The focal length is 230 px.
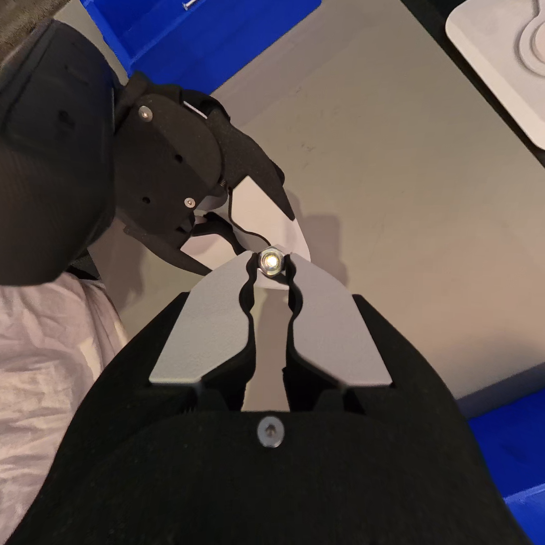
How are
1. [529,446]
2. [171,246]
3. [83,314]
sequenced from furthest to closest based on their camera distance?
[83,314], [529,446], [171,246]

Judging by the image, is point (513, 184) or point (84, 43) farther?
point (513, 184)

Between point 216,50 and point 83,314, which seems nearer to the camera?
point 216,50

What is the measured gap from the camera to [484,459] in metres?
0.208

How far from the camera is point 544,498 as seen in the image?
0.815ft

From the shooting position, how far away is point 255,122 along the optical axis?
1.090 ft

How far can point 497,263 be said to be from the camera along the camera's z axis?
27.2 centimetres

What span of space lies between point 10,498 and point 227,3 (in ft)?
1.784

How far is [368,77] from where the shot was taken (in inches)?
12.20

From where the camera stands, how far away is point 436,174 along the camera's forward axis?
289mm

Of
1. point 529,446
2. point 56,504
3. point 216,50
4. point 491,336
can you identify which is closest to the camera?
point 56,504

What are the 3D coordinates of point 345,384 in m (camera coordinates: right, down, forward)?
(0.020, 0.030, 0.062)

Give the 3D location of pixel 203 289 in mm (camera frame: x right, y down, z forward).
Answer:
(-29, 7, 95)

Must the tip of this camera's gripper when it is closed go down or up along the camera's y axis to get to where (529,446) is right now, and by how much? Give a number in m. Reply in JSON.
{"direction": "down", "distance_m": 0.162}

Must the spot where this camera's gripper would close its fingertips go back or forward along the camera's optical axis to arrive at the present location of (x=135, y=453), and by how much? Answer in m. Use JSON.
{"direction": "back", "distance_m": 0.098}

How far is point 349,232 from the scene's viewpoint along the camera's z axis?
302 mm

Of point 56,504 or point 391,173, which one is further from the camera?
point 391,173

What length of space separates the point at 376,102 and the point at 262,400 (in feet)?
1.401

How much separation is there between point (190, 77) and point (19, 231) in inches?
14.41

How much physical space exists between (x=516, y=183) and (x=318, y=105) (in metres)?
0.265

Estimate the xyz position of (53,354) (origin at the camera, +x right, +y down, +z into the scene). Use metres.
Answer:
(-0.275, 0.103, 0.287)

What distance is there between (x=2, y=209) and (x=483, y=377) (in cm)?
39.6

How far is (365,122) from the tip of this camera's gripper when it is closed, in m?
0.282

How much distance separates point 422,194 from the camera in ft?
0.953

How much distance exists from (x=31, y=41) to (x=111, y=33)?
1.288 ft

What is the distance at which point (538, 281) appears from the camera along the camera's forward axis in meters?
0.264

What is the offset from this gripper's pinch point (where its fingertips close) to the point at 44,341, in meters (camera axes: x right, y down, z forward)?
(-0.286, 0.097, 0.144)
